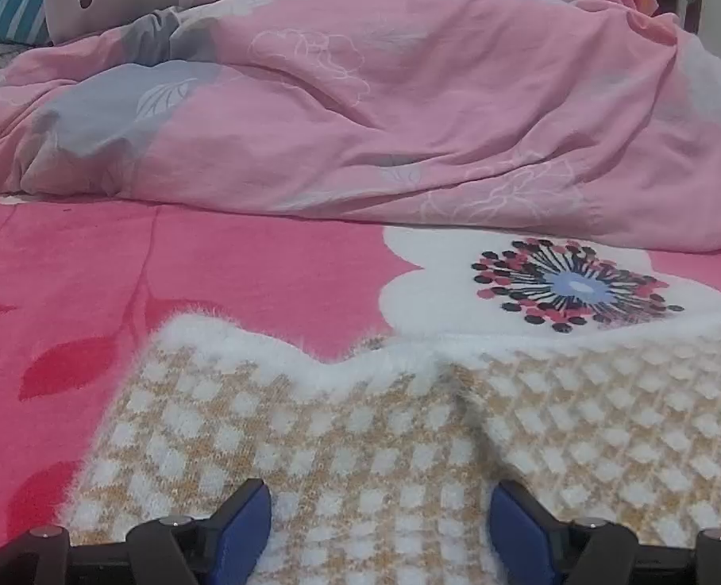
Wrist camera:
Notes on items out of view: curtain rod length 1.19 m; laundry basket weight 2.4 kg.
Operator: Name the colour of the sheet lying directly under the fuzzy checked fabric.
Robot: Pink
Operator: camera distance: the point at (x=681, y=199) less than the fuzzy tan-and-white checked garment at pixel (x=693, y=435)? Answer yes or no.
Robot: No
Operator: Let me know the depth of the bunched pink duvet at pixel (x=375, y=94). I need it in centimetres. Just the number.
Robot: 48.5
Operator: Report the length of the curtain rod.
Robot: The curtain rod is 1.19 m long.
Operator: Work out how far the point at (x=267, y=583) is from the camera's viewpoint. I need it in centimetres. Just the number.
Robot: 13.1
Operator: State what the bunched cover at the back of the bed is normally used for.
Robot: keeping warm while sleeping
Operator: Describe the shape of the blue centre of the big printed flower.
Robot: roughly oval
